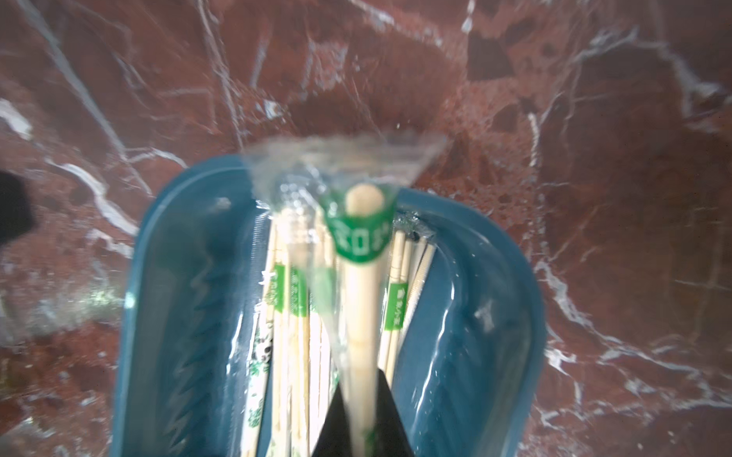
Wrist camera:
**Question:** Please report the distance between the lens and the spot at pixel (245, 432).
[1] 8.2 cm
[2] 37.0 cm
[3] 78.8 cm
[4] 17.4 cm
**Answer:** 4

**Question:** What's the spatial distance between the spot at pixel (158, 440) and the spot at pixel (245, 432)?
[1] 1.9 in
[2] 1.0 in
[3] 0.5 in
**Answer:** 1

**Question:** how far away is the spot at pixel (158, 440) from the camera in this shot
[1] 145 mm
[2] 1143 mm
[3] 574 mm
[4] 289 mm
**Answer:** 1

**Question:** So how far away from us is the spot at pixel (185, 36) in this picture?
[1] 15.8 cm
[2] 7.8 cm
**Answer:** 1

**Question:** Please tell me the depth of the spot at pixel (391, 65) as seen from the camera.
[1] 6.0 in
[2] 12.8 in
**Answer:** 1

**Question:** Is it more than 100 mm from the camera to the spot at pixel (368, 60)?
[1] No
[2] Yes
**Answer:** 2

